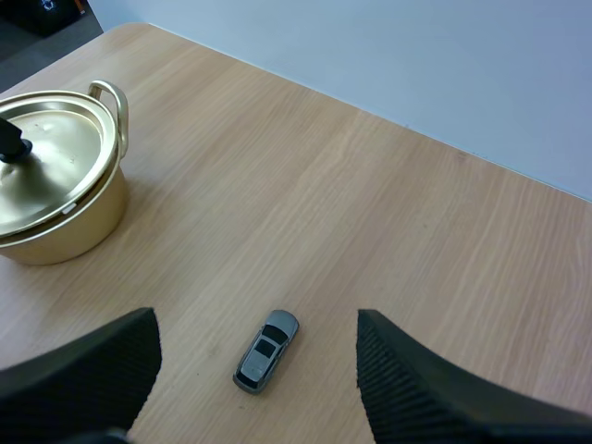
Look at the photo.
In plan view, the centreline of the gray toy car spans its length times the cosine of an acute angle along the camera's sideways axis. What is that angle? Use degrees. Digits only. 61
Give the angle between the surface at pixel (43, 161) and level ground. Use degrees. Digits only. 9
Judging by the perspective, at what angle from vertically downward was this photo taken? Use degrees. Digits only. 33
